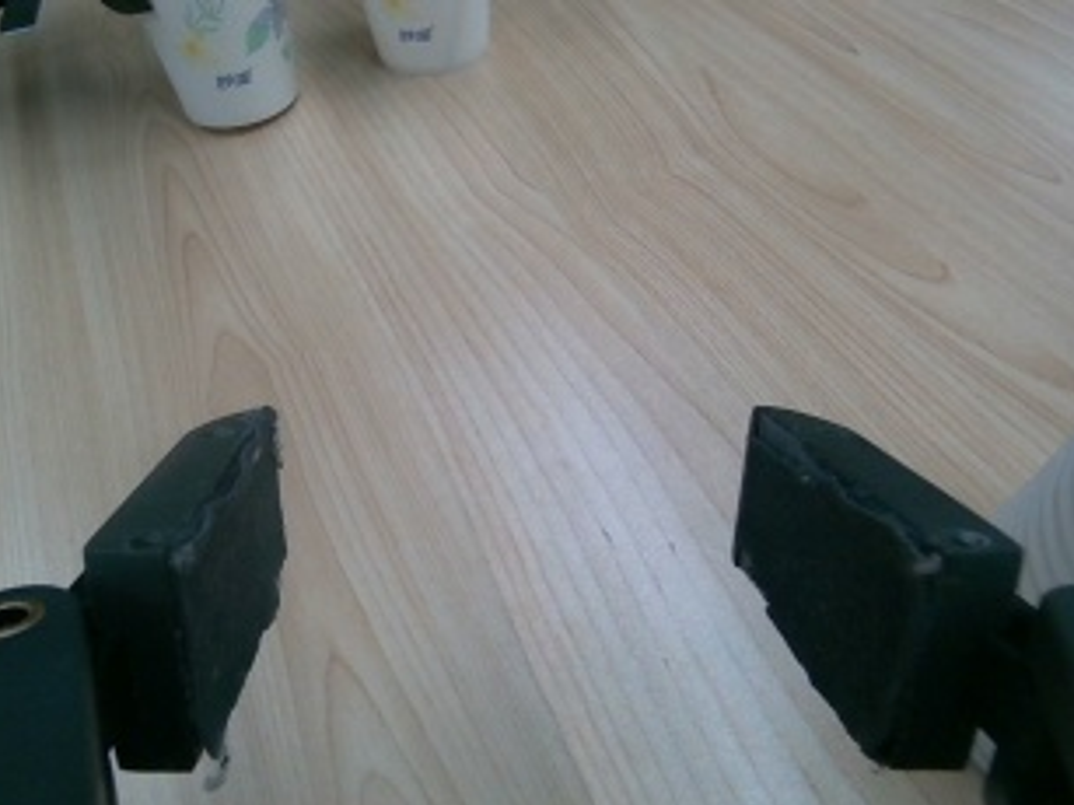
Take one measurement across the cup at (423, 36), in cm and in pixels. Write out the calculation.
Actual span: about 5.0 cm
Edges: (376, 36), (488, 36)
Span in pixels = 488 - 376 = 112 px
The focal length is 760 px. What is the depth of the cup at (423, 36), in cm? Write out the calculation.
Depth = focal length * actual span / span in pixels = 760 * 5.0 / 112 = 33.9 cm
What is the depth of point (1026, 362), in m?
0.223
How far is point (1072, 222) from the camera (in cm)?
25.0
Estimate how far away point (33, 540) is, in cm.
23.2
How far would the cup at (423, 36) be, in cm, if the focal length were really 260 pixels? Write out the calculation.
Depth = focal length * actual span / span in pixels = 260 * 5.0 / 112 = 11.6 cm
